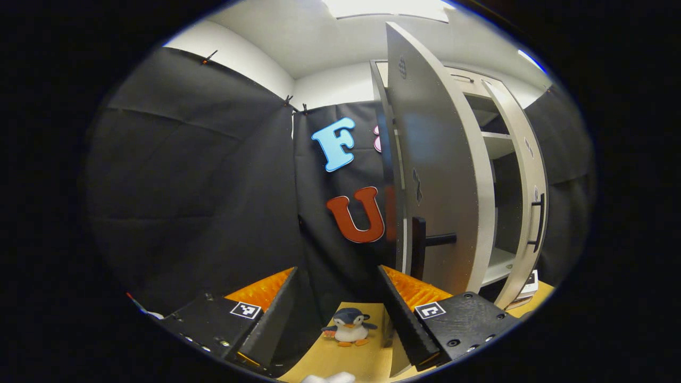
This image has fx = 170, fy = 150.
<question>How far does the camera sit from point 263,268, in centimetres? A rough figure will do.</question>
<answer>The depth is 62 centimetres.</answer>
<question>What's the as-the-crow-flies distance from point 234,197 to point 379,319, in centimetres? A rough figure will do.</question>
<answer>Best guess: 89 centimetres.</answer>
<question>Estimate the distance from the camera to point 321,242. (in centimetres) A rough figure will do.</question>
<answer>Somewhere near 91 centimetres.</answer>
<question>Please determine how far apart point 263,268 and point 321,242 are. (in centimetres) A rough figure will do.</question>
<answer>About 38 centimetres apart.</answer>
<question>From where this photo was taken, how far away is point 256,235, in centimetres? A rough figure will do.</question>
<answer>The depth is 63 centimetres.</answer>
<question>Any idea how far point 272,75 is from point 256,235, in centimetres? A rough figure will do.</question>
<answer>Roughly 159 centimetres in a straight line.</answer>
